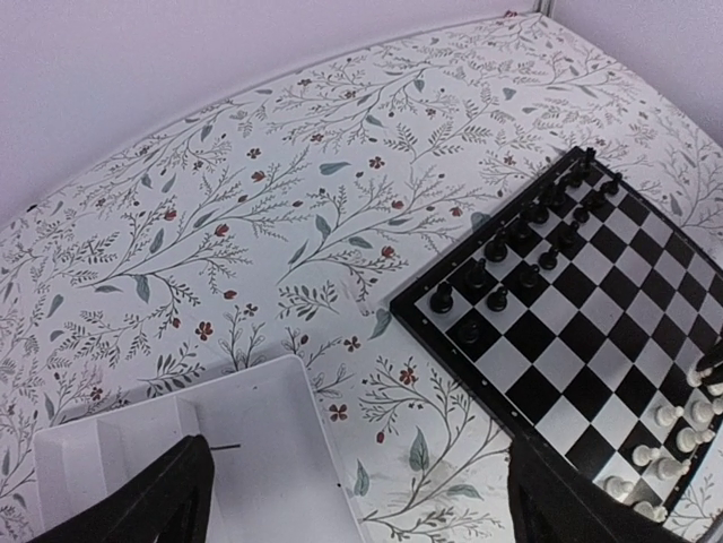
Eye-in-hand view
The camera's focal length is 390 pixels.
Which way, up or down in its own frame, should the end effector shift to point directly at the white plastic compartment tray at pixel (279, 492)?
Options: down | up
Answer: down
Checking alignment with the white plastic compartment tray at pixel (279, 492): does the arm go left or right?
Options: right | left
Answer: left
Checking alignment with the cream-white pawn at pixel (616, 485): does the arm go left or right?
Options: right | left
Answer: right
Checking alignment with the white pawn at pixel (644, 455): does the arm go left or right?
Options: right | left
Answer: right
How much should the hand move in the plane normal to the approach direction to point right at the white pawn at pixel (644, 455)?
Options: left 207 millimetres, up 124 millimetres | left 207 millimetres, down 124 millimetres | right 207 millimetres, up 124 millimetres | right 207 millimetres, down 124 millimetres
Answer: right 207 millimetres, down 124 millimetres
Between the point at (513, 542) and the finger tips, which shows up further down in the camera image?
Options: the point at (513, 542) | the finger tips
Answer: the point at (513, 542)
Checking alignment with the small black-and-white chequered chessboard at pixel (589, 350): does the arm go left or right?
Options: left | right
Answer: right
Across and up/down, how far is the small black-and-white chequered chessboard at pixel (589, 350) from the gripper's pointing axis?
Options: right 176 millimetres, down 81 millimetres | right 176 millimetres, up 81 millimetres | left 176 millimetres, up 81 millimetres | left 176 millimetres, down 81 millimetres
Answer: right 176 millimetres, down 81 millimetres
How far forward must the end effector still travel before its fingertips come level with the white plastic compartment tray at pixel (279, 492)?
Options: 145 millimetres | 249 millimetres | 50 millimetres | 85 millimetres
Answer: 85 millimetres
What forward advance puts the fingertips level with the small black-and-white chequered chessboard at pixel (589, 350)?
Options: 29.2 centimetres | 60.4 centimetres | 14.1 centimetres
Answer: 14.1 centimetres
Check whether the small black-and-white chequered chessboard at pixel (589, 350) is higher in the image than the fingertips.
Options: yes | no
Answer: yes
